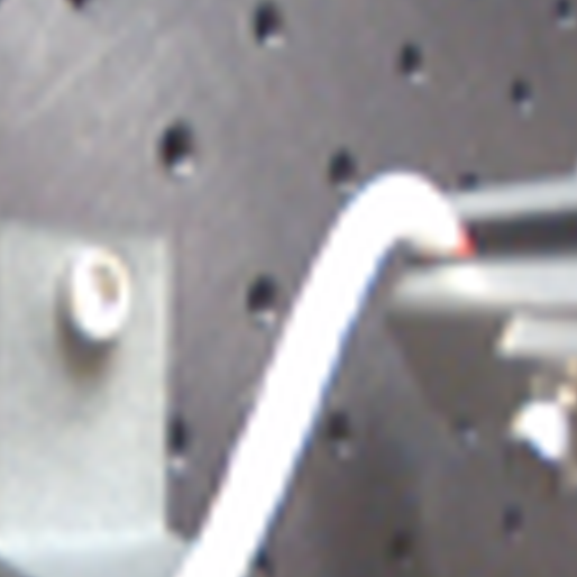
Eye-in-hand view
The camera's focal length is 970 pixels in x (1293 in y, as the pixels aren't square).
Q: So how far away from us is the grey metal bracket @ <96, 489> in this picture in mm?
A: Around 136 mm
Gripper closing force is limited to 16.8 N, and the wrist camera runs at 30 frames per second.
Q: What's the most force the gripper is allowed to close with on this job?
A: The gripper's closing force is limited to 16.8 N.
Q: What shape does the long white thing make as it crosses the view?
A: It rises diagonally and then bends over at the top like a hook.
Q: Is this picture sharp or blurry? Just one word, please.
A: Blurry
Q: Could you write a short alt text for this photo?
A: A blurry close-up of a bent white tube-like object in front of a grey metal surface dotted with holes.
